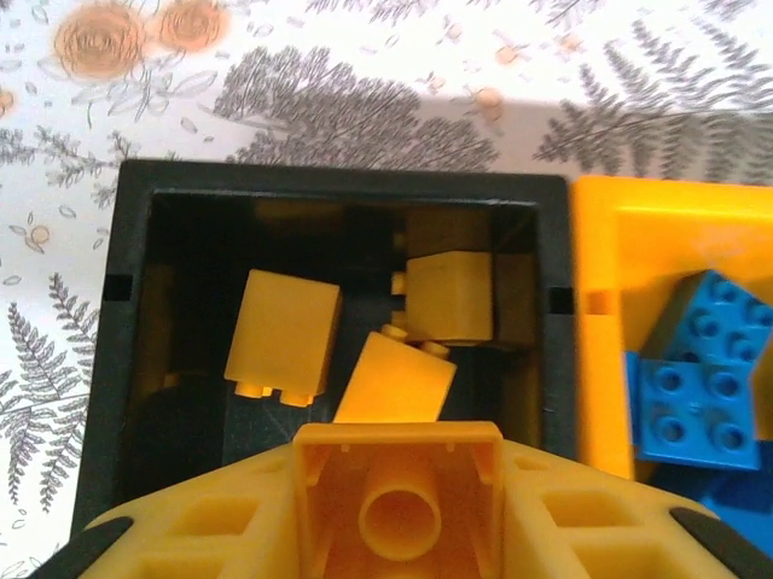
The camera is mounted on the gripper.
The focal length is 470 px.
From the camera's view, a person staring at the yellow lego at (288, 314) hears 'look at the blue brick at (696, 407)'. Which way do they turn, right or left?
Right.

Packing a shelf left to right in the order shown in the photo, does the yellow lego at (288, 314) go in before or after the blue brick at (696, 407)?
Before.

